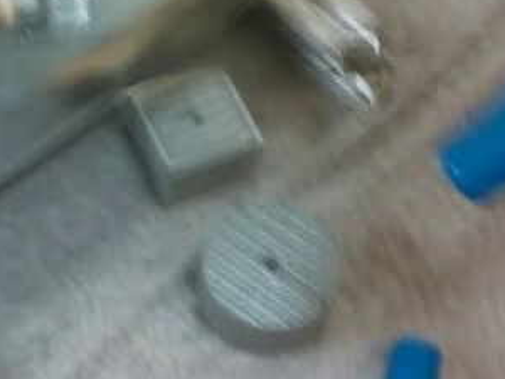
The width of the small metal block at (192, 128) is 4 centimeters.
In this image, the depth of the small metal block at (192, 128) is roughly 38 centimeters.
